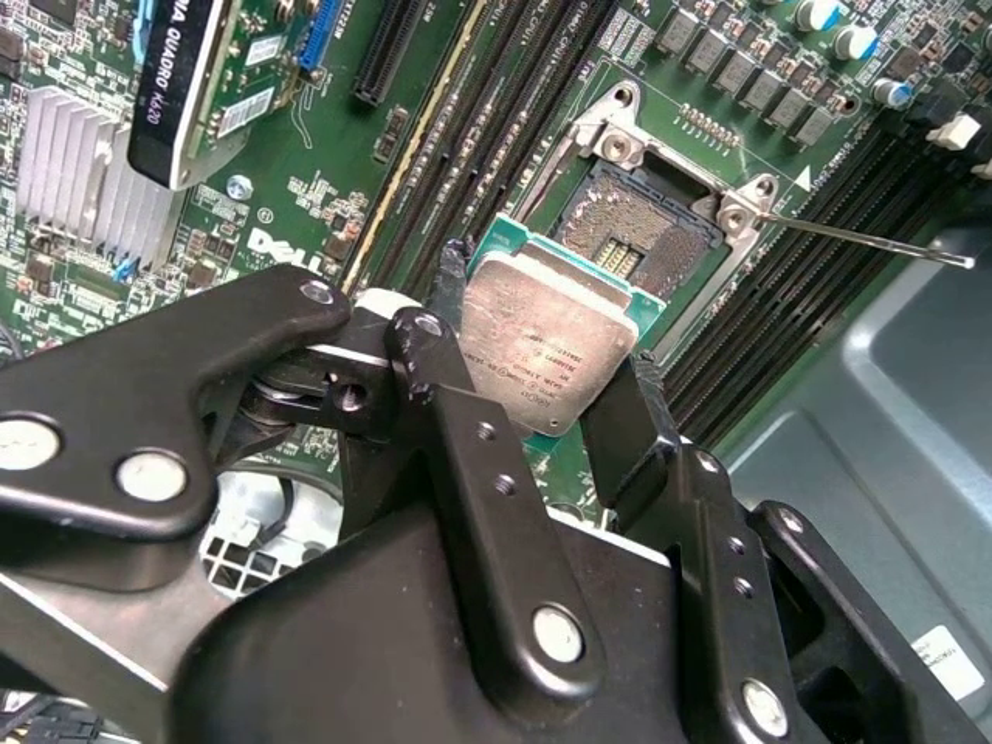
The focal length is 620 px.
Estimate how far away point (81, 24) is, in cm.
17.3
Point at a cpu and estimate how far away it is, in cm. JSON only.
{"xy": [544, 332], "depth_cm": 14.5}
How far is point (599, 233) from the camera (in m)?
0.204
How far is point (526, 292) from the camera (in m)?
0.143
